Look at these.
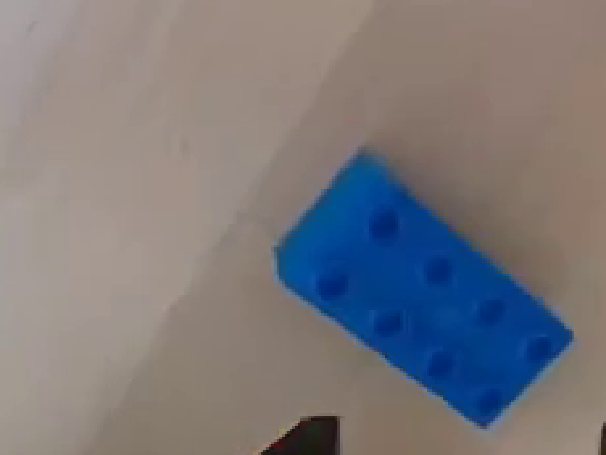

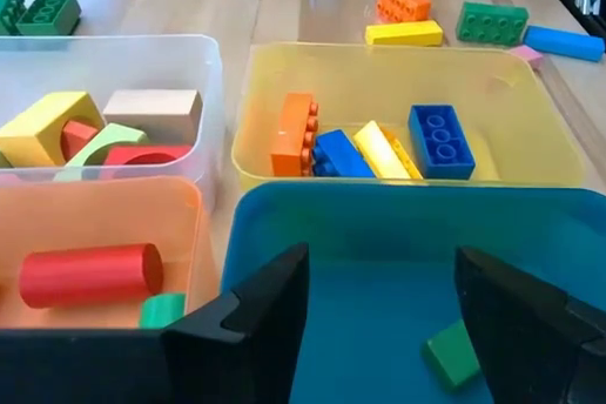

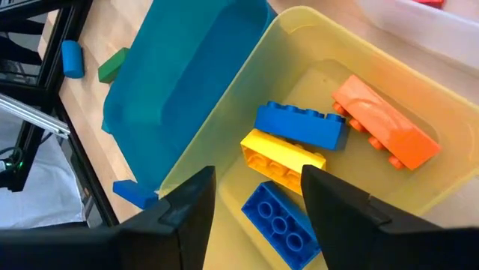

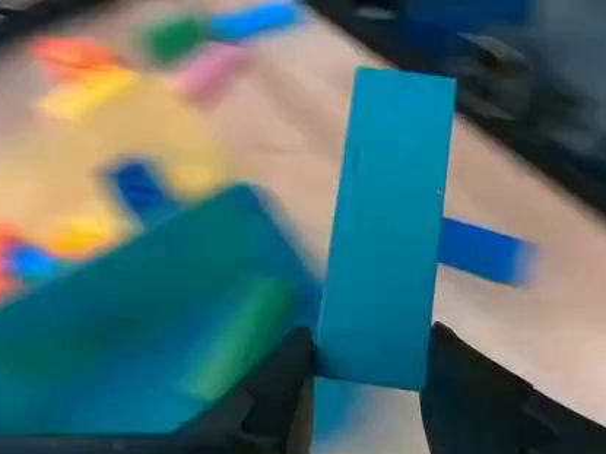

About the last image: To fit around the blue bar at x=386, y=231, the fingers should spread 0.9 inches.
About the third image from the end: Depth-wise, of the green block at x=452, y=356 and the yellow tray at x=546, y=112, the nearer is the green block.
